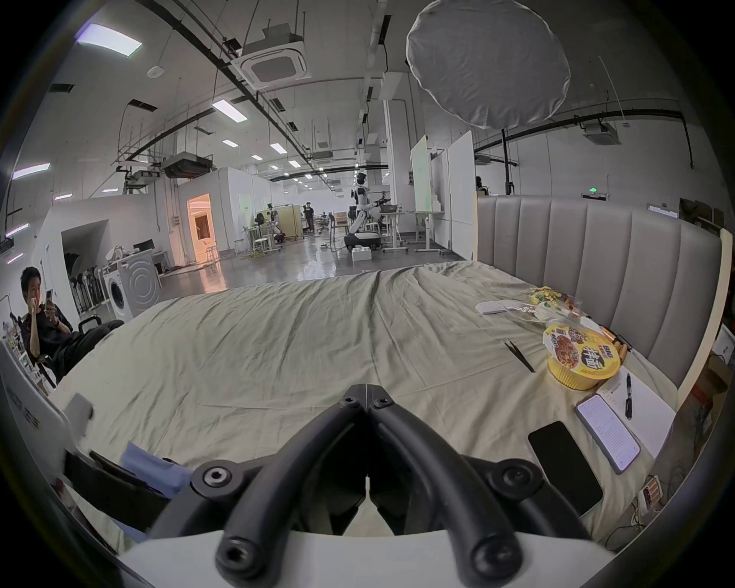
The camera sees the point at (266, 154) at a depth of 6124 mm.
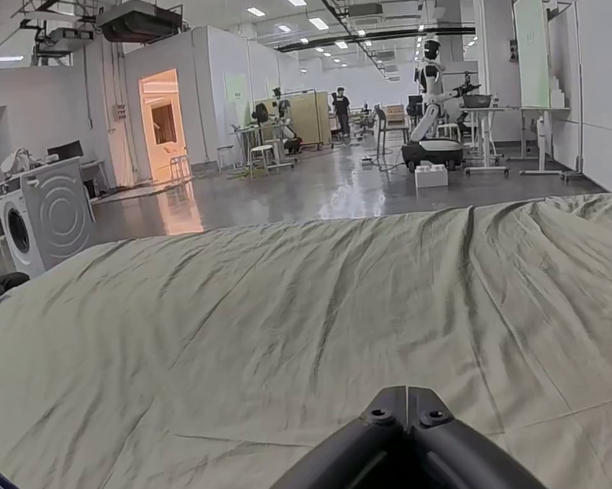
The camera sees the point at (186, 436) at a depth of 364 mm.
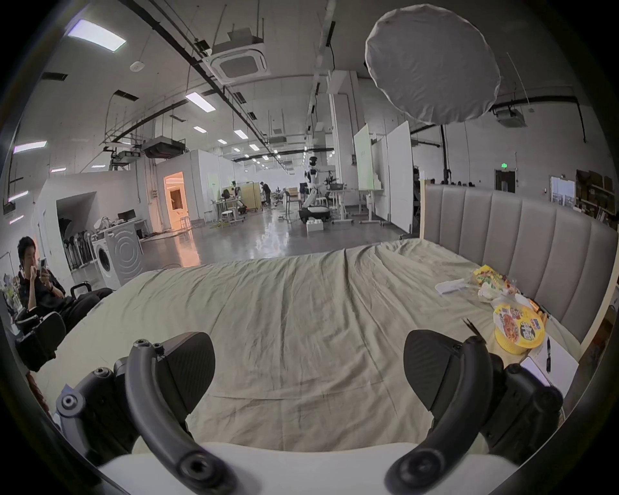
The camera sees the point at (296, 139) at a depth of 6973 mm.
